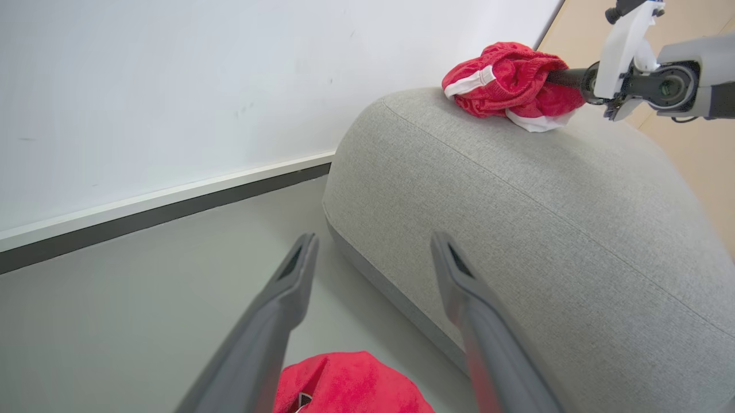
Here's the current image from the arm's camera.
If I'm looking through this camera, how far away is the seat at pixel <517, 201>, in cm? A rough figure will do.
Around 31 centimeters.
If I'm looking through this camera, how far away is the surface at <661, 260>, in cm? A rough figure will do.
Around 27 centimeters.
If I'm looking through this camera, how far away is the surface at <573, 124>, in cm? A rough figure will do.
Around 45 centimeters.
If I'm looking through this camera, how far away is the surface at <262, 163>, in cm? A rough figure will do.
Around 61 centimeters.
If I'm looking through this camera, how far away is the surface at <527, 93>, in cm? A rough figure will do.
Around 34 centimeters.
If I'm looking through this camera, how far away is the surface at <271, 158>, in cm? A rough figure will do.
Around 62 centimeters.
